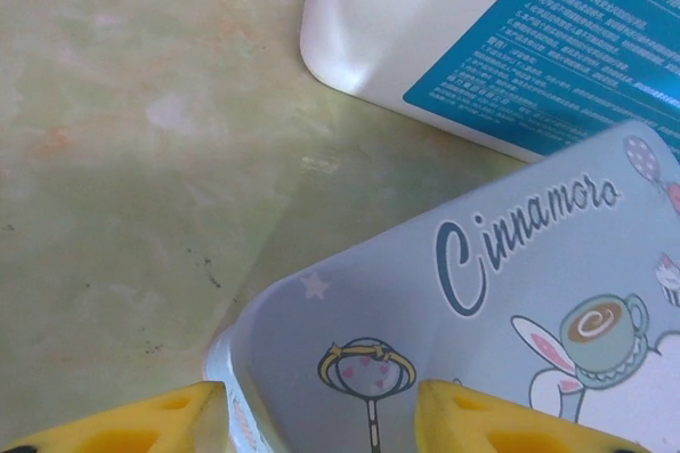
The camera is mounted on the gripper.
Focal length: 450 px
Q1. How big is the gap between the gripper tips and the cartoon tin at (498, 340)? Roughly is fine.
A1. 4 centimeters

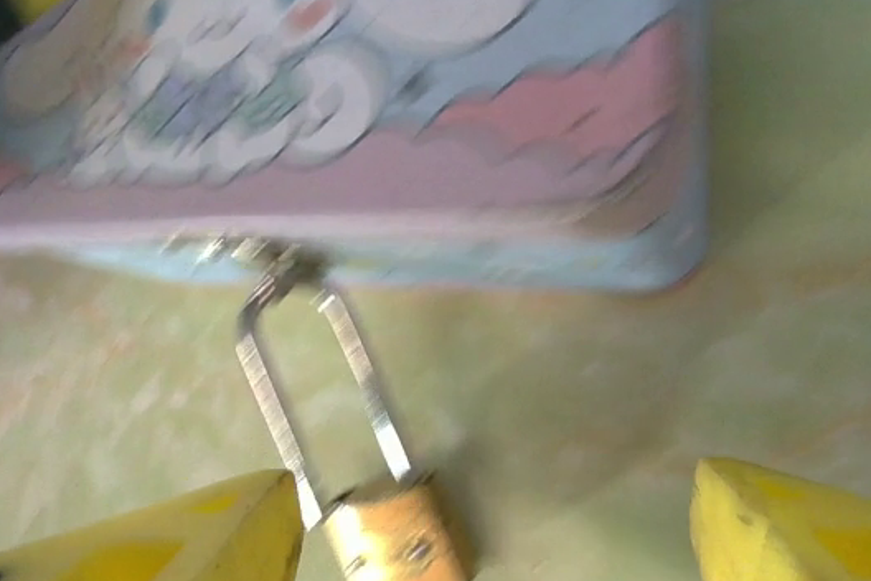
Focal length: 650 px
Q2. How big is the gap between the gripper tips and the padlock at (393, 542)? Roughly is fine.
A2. 6 centimeters

